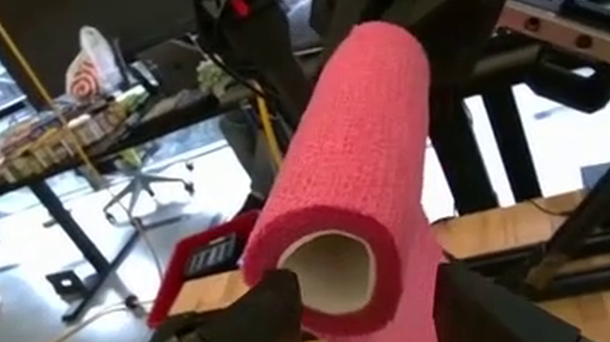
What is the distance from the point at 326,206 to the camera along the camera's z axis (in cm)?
10.5

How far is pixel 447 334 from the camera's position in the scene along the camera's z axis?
9.7cm

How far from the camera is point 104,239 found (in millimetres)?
3421

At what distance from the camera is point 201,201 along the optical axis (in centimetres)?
333.4

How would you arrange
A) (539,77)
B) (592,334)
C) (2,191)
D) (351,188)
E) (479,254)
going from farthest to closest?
(2,191) > (479,254) > (592,334) > (539,77) > (351,188)

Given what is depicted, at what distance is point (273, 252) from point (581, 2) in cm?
19.0

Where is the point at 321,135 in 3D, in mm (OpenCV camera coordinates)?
(4, -8, 129)

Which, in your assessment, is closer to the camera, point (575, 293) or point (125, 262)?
point (575, 293)

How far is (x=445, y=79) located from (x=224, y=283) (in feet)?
2.369

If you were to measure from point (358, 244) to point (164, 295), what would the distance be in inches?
89.15

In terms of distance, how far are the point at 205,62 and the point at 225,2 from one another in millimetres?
1645

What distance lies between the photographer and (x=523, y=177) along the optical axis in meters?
1.486

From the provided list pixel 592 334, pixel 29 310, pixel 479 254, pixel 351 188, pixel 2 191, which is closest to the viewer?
pixel 351 188

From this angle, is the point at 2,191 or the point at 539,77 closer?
the point at 539,77

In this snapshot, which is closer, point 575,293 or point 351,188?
point 351,188

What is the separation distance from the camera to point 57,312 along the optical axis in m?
2.921

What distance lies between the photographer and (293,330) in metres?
0.085

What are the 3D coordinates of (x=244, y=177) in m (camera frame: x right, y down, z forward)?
(-0.367, 0.045, 3.359)

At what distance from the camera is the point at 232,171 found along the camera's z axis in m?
3.549

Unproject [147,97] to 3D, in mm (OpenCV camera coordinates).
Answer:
(-679, -313, 2396)

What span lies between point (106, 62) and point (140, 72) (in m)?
0.960

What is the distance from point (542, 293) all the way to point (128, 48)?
3206 mm

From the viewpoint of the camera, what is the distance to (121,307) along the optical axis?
104.84 inches
